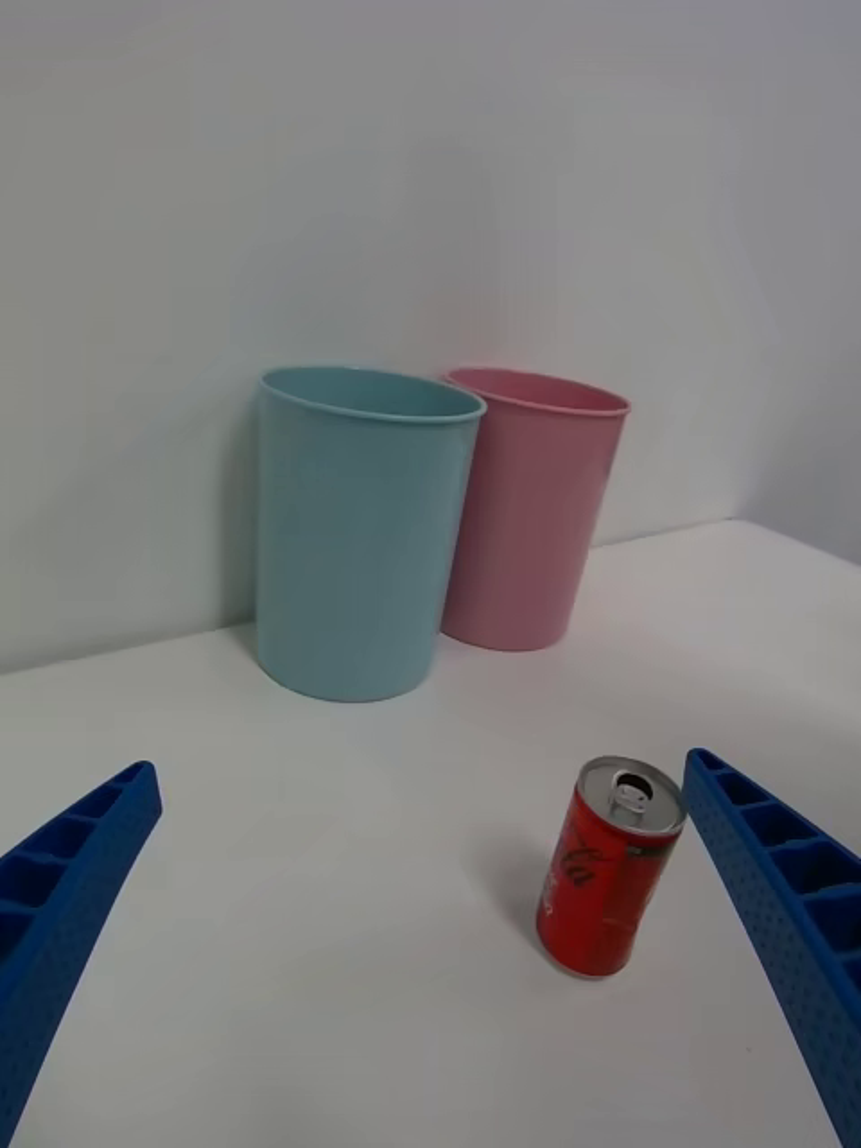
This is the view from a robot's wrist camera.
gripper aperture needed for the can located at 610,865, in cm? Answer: 4.8 cm.
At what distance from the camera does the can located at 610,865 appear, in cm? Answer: 32.0 cm.
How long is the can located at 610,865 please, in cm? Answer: 11.0 cm.
